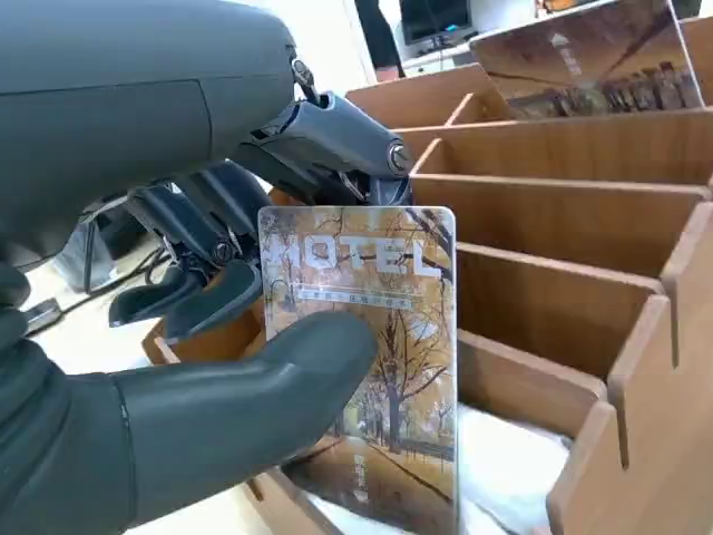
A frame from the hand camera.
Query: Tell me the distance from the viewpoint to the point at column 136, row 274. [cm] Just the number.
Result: 57.5
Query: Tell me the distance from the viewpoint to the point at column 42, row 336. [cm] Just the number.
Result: 50.3
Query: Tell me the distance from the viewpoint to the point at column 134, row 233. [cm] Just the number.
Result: 72.9
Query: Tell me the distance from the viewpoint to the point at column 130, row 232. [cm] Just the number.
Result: 72.5
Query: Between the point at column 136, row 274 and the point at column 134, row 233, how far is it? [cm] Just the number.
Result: 18.0
